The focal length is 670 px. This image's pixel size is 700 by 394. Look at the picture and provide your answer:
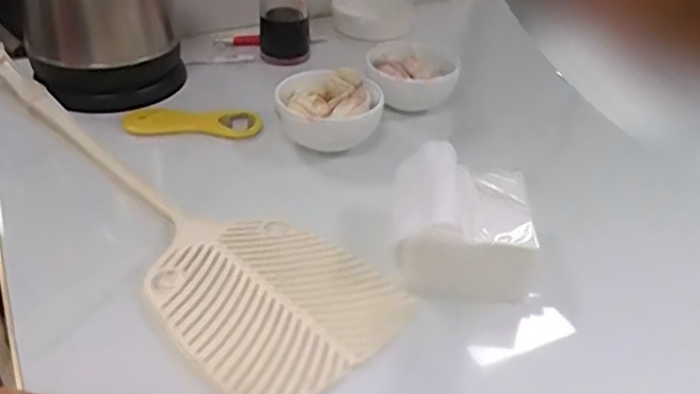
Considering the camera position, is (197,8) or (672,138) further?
(197,8)

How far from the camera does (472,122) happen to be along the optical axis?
2.220 feet

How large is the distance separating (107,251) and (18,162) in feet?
0.599

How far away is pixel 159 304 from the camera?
0.445m

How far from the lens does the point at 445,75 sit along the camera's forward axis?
2.213 feet

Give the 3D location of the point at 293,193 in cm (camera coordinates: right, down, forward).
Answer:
(-5.7, -0.3, 67.6)

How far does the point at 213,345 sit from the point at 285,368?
0.048m

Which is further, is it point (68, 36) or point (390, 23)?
point (390, 23)

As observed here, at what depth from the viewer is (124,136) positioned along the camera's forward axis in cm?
64.8

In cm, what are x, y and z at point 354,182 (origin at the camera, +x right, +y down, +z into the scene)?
(0.4, -1.4, 64.8)

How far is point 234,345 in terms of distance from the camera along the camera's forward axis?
42.3 cm

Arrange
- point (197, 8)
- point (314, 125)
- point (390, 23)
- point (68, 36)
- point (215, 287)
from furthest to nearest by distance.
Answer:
point (390, 23) > point (197, 8) > point (68, 36) > point (314, 125) > point (215, 287)

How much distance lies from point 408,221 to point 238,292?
0.126m

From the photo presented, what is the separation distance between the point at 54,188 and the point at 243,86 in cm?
23.6

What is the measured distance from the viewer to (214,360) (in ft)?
1.353

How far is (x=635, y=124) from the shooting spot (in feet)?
2.093

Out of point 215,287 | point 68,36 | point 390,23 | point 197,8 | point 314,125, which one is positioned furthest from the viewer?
point 390,23

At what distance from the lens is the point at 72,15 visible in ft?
2.124

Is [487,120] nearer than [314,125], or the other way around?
[314,125]

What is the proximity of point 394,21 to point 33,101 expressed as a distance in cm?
46.4

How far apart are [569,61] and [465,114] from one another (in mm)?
126

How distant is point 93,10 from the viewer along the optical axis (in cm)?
64.4

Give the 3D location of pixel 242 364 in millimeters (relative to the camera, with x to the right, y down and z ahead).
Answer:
(-67, 104, 413)
